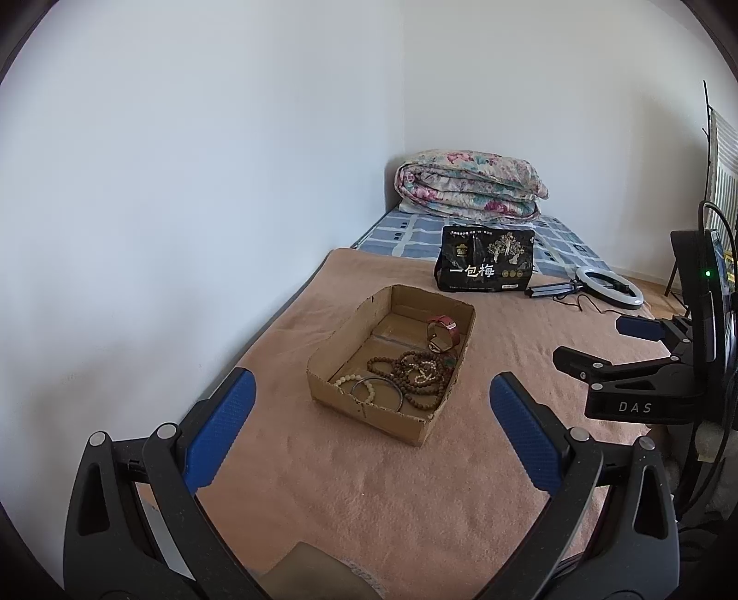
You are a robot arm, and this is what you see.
1. I need to know if the spot at <167, 150> is closer than 47cm to the camera.
yes
2. Depth estimate for the spot at <375, 417>, please. Use cm. Reply in plain English.
Seen from the camera, the spot at <375, 417> lies at a depth of 30.4cm.
3. Need the closer of the spot at <414, 367> and the spot at <482, 111> to the camera. Reply in plain English.
Of the spot at <414, 367> and the spot at <482, 111>, the lower depth value goes to the spot at <414, 367>.
4. How big is the depth gap between the spot at <605, 250> and the spot at <393, 128> in cm? Reply in plain English.
Compared with the spot at <393, 128>, the spot at <605, 250> is farther from the lens by 21.8cm.
5. How far does the spot at <395, 423> lie from the point of view of this shot in cm? Reply in plain English.
From where the picture was taken, the spot at <395, 423> is about 29.3cm away.
6. Find the real distance, not the image one, between the spot at <393, 128> and the spot at <395, 423>. Use cm. Reply in plain English.
In the real scene, the spot at <393, 128> and the spot at <395, 423> are separated by 139.7cm, point to point.
